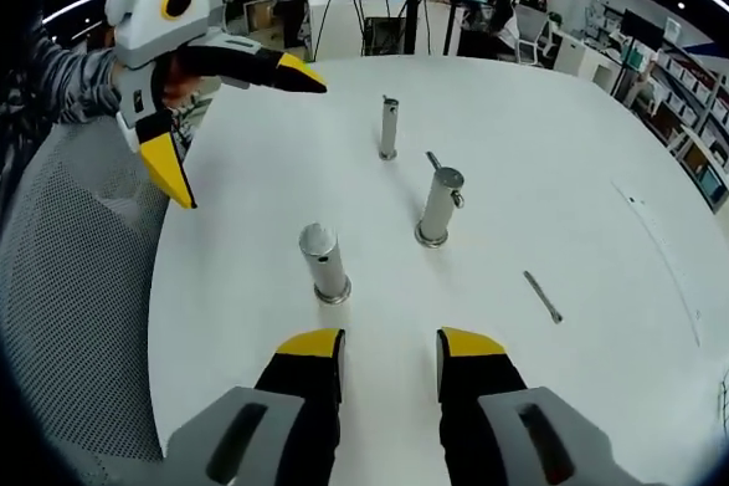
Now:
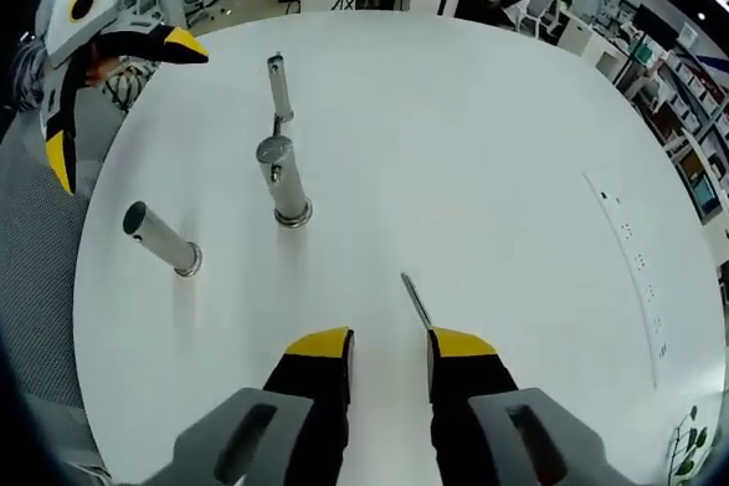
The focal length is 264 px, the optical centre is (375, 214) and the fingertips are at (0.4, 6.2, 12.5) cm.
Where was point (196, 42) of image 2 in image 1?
[311, 71]
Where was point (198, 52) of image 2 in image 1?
[316, 81]
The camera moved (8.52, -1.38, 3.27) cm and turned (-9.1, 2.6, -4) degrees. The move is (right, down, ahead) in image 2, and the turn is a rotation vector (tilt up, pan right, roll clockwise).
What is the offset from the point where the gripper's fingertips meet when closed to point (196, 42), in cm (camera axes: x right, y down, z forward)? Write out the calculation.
Same point in image 1: (311, 71)
Lens distortion: too large to triangulate
Depth ≈ 14.1 cm
Right of the camera ≈ -14.5 cm
Down from the camera ≈ -13.9 cm
From the fingertips = (right, down, depth) - fingertips = (-14.5, -13.9, 14.1) - (0.4, 6.2, 12.5) = (-14.9, -20.1, 1.6) cm
Between the fingers? no
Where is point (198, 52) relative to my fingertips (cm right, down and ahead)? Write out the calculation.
Same point in image 1: (316, 81)
Lens distortion: too large to triangulate
Depth ≈ 14.2 cm
Right of the camera ≈ -14.0 cm
Down from the camera ≈ -12.7 cm
From the fingertips = (right, down, depth) - fingertips = (-14.0, -12.7, 14.2) - (0.4, 6.2, 12.5) = (-14.4, -18.9, 1.7) cm
Between the fingers? no
